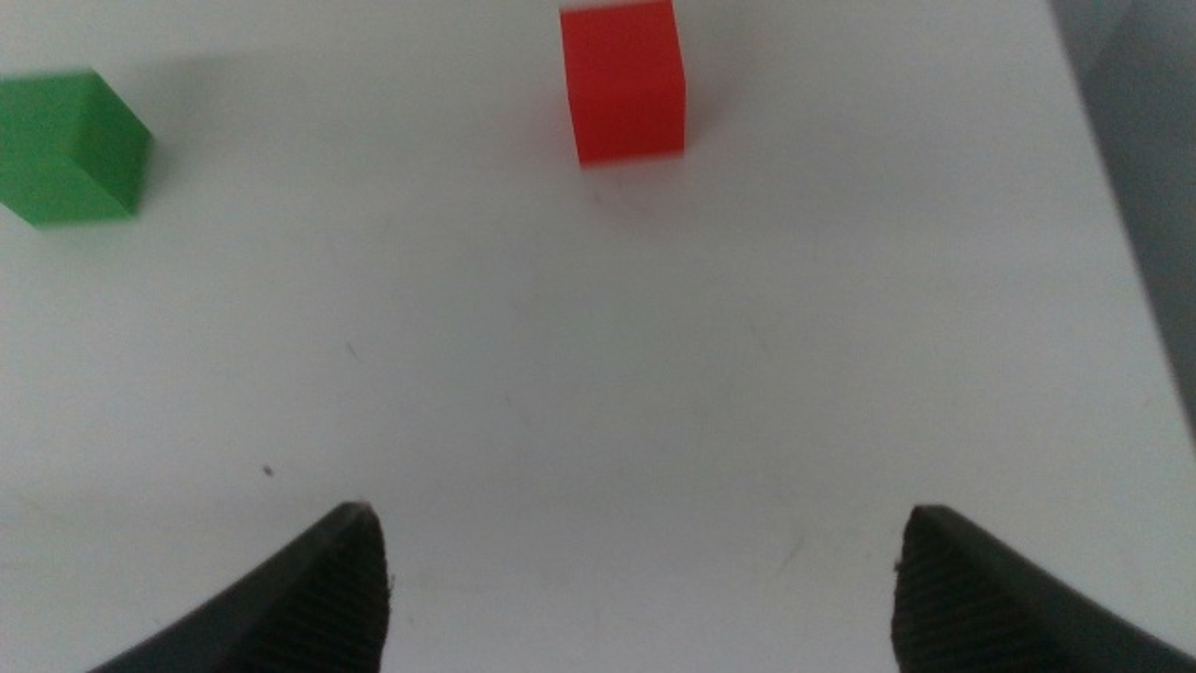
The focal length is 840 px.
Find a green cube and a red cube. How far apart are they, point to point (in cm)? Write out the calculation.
Green cube: at (70, 146), depth ≈ 36.4 cm
Red cube: at (626, 81), depth ≈ 34.6 cm
Gap across the image ≈ 23.9 cm
Depth gap = 36.4 - 34.6 = 1.8 cm
Total distance = √(gap across the image² + depth gap²) = √(23.9² + 1.8²) = 24.0 cm
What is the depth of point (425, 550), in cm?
33.5
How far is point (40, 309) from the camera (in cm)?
38.4
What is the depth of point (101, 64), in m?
0.434
